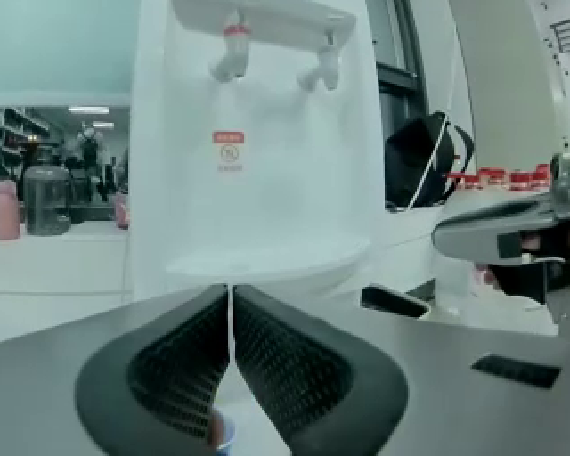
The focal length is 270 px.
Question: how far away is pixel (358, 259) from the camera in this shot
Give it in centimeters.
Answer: 29.5 centimeters

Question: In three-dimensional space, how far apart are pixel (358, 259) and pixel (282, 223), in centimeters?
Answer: 8.9 centimeters

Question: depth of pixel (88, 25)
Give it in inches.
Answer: 22.0 inches

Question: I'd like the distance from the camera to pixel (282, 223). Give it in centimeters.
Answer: 29.9 centimeters

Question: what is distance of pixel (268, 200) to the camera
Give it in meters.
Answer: 0.286 meters

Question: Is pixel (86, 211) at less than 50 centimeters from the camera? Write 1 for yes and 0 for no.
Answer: 0

